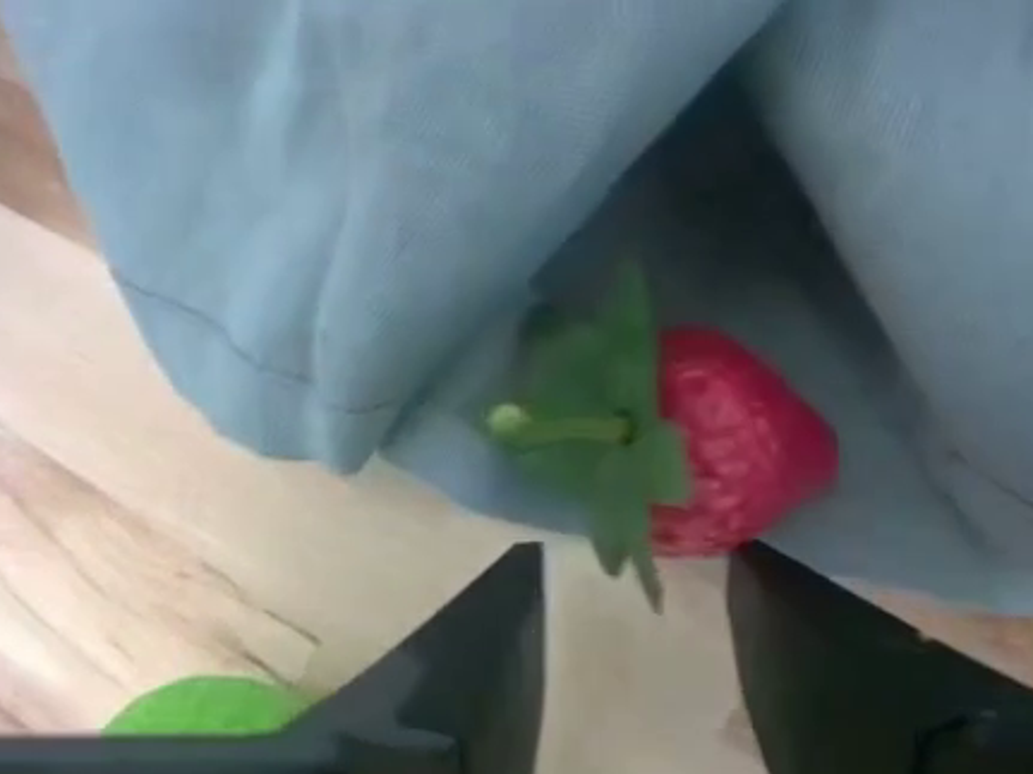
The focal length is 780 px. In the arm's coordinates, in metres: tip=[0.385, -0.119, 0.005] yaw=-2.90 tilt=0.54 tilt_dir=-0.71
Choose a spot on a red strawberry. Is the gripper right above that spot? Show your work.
Red strawberry: at (727, 444)
Going straight down, the gripper lands at: (638, 569)
Gap right in the image ≈ 0.014 m
Gap up in the image ≈ 0.017 m
Image right, in the arm's axes = (cos(yaw), sin(yaw)) = (cos(-2.90), sin(-2.90)) = (-0.971, -0.239)
Image up, in the arm's axes = (-sin(yaw), cos(yaw)) = (0.239, -0.971)
Move = gap right · image right + gap up · image up = 0.014 · (-0.971, -0.239) + 0.017 · (0.239, -0.971) = (-0.010, -0.020) m
Goal = tip + move = (0.385, -0.119) + (-0.010, -0.020) = (0.375, -0.139) m
Distance to move = √((-0.010)² + (-0.020)²) = 0.022 m
Lined up (within 0.02 m)? 0.022 ≥ 0.02, so no
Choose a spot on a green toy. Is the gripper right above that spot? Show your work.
Green toy: at (216, 703)
Going straight down, the gripper lands at: (638, 569)
Gap right in the image ≈ -0.065 m
Gap up in the image ≈ -0.022 m
Image right, in the arm's axes = (cos(yaw), sin(yaw)) = (cos(-2.90), sin(-2.90)) = (-0.971, -0.239)
Image up, in the arm's axes = (-sin(yaw), cos(yaw)) = (0.239, -0.971)
Move = gap right · image right + gap up · image up = -0.065 · (-0.971, -0.239) + (-0.022) · (0.239, -0.971) = (0.058, 0.037) m
Goal = tip + move = (0.385, -0.119) + (0.058, 0.037) = (0.443, -0.082) m
Distance to move = √(0.058² + 0.037²) = 0.069 m
Lined up (within 0.02 m)? 0.069 ≥ 0.02, so no
